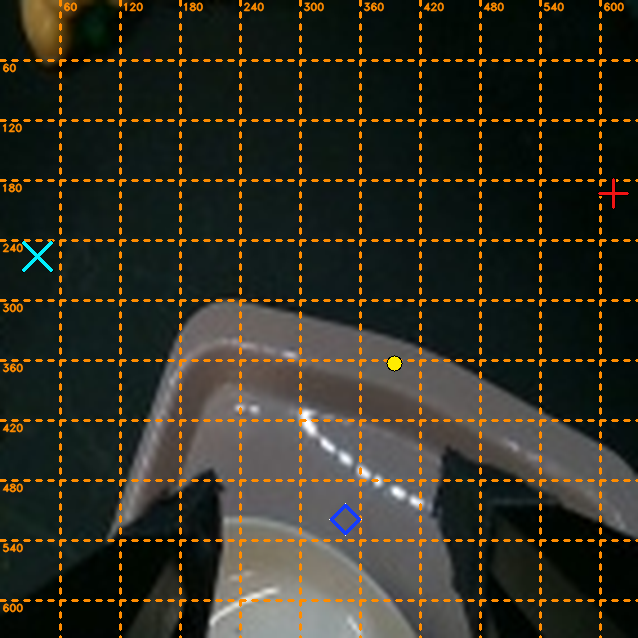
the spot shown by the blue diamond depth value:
22 cm
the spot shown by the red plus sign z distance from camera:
24 cm
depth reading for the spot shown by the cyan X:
28 cm
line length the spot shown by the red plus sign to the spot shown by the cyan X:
21 cm
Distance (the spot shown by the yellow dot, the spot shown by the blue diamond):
4 cm
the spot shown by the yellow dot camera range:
23 cm
